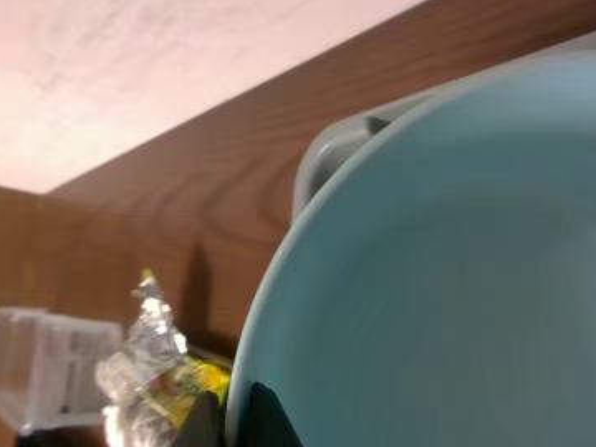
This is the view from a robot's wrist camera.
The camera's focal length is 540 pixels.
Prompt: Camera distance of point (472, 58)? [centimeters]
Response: 29.6 cm

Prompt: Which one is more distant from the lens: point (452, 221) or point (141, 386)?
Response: Point (141, 386)

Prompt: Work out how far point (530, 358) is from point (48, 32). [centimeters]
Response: 39.4 cm

